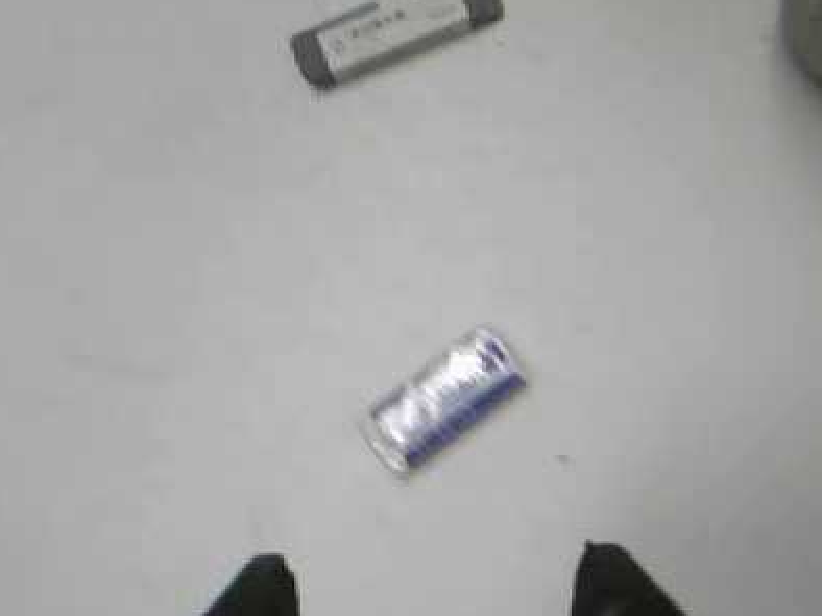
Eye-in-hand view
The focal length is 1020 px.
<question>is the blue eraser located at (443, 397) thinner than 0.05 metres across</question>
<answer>yes</answer>
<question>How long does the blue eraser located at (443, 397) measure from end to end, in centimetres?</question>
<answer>5.1 centimetres.</answer>
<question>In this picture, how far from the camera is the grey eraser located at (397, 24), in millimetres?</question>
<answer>The depth is 308 millimetres.</answer>
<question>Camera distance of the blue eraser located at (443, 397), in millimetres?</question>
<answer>Approximately 307 millimetres.</answer>
